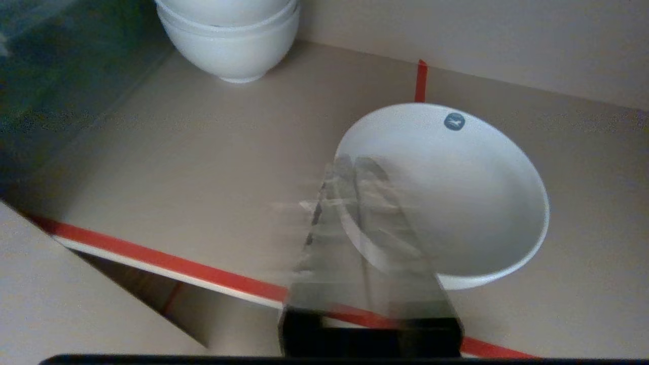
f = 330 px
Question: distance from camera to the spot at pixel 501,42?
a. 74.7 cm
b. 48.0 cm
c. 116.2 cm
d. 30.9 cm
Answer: d

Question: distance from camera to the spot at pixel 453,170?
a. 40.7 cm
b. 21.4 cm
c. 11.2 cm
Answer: b

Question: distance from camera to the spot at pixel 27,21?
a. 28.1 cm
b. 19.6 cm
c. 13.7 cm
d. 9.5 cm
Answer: b

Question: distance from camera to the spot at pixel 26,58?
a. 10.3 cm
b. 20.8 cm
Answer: b

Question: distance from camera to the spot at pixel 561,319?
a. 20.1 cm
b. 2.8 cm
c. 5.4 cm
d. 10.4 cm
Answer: a

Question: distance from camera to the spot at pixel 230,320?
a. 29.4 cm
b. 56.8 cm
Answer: b

